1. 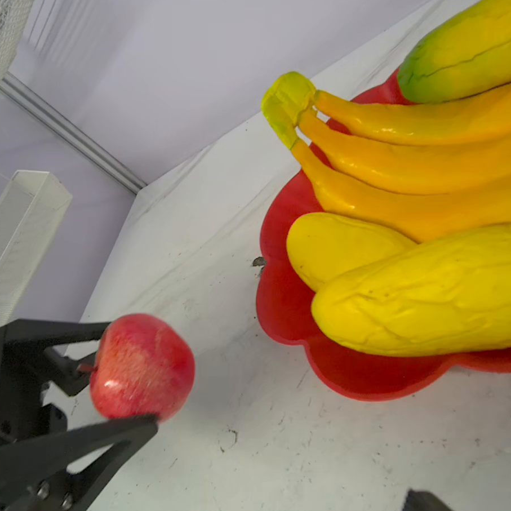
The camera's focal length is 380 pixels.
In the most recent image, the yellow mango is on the right.
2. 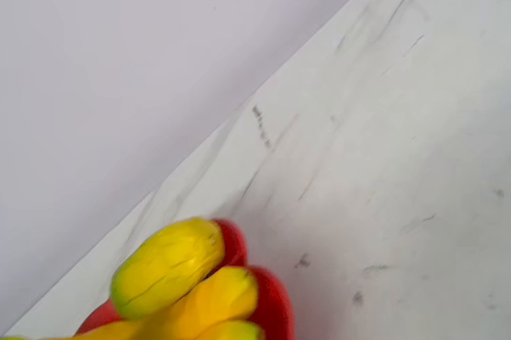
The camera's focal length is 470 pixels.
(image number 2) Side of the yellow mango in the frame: left.
